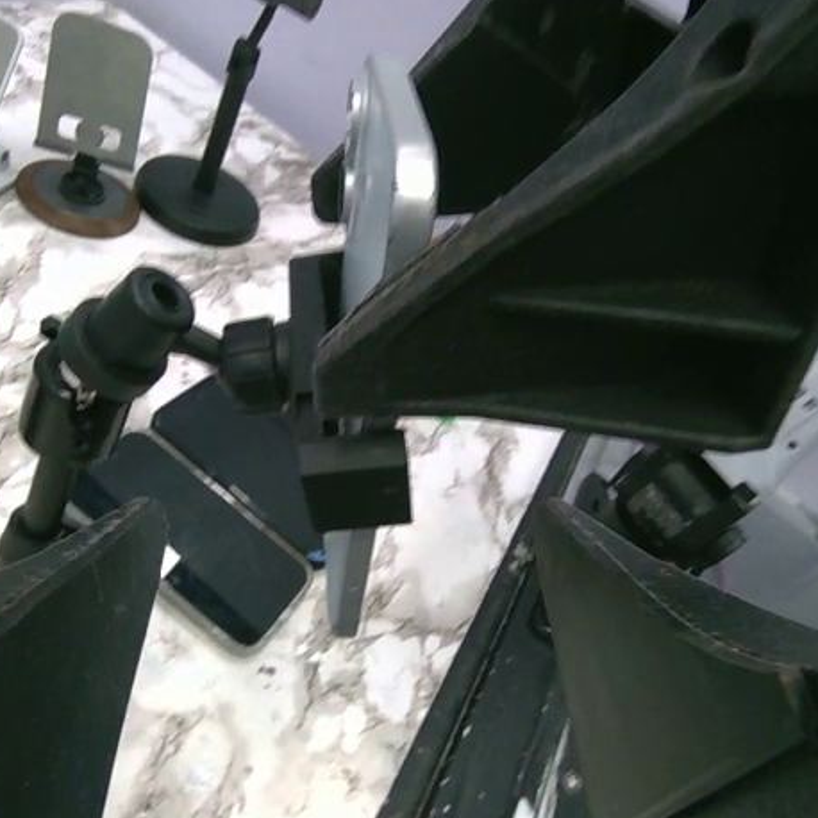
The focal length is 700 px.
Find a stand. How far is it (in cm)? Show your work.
Pixel: (99, 68)
Opposite edges: (69, 231), (119, 28)
Apparent size = √((119 − 69)² + (231 − 28)²) = 209 px
Actual size ≈ 15.1 cm
Depth = focal length × actual size ÷ apparent size = 700 × 15.1 ÷ 209 = 50.6 cm
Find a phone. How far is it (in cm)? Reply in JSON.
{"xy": [234, 579], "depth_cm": 40.6}
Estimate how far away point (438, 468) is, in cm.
56.0
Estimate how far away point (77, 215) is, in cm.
54.1
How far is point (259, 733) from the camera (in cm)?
36.9
